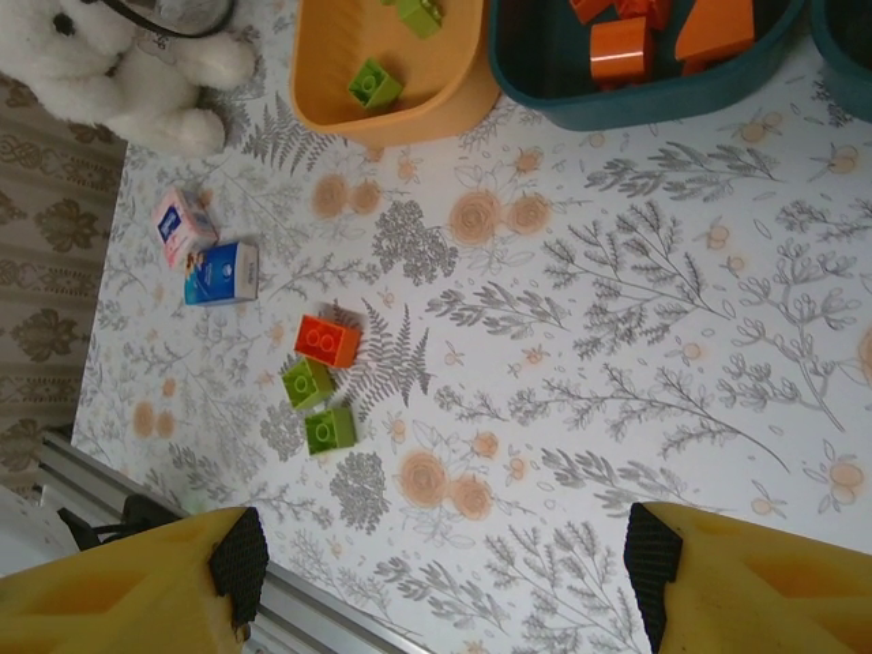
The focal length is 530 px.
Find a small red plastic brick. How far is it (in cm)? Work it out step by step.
Position in the image: (324, 341)
Opposite edges: (321, 362), (333, 323)
Apparent size = √((333 − 321)² + (362 − 323)²) = 41 px
True size ≈ 3.3 cm
Distance = focal length × true size ÷ apparent size = 530 × 3.3 ÷ 41 = 42.7 cm
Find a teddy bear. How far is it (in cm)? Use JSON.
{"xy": [91, 67], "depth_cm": 43.6}
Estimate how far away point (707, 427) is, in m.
0.298
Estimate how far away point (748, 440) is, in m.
0.287
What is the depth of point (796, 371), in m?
0.279
